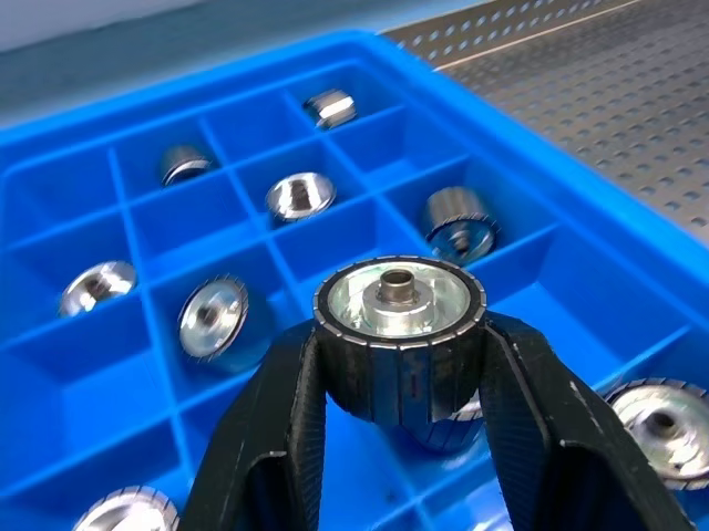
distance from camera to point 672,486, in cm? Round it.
13cm

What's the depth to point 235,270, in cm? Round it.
19cm

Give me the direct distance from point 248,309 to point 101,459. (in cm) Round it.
7cm

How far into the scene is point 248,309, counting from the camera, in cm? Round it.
17cm

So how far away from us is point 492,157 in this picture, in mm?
191mm

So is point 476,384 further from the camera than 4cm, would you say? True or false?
true

